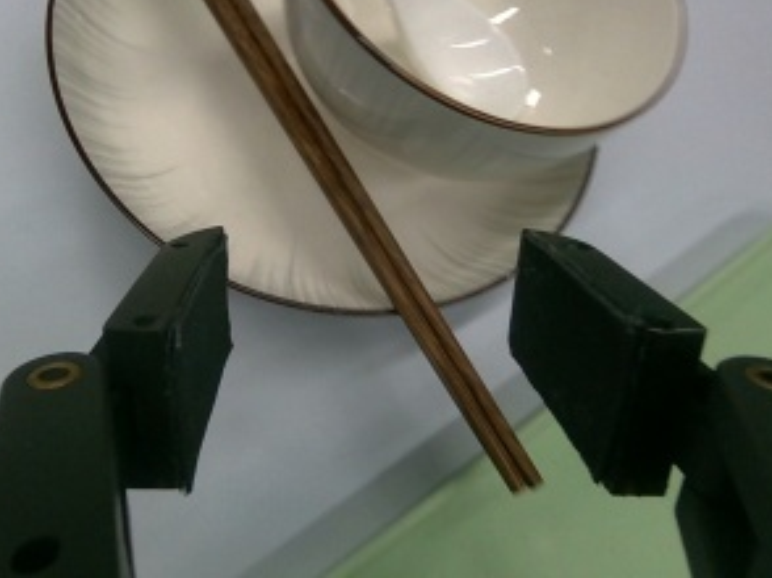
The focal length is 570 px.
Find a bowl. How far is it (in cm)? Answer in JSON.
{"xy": [579, 6], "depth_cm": 18.1}
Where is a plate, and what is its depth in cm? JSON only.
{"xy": [193, 161], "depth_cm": 18.3}
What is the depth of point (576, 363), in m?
0.084
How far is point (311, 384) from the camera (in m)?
0.178
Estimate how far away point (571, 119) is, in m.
0.169
